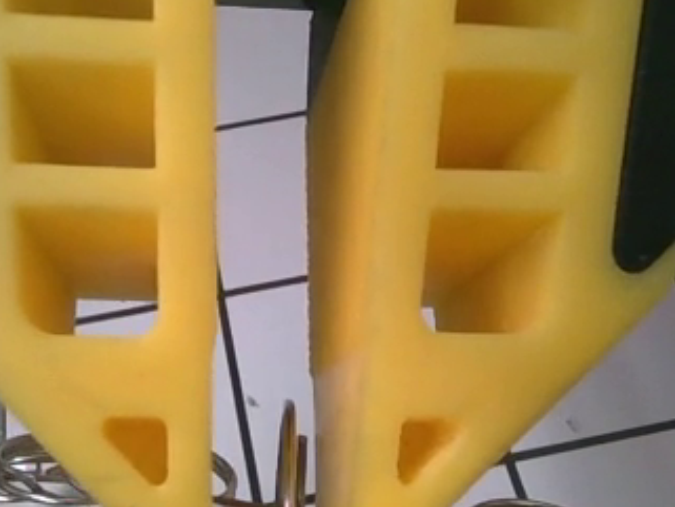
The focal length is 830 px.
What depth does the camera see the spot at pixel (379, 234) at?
about 6.6 cm
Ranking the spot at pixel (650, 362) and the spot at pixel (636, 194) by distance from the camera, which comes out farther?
the spot at pixel (650, 362)
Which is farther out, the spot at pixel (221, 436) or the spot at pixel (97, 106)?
the spot at pixel (221, 436)
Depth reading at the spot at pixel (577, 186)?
about 6.9 cm
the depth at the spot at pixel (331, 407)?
about 8.2 cm
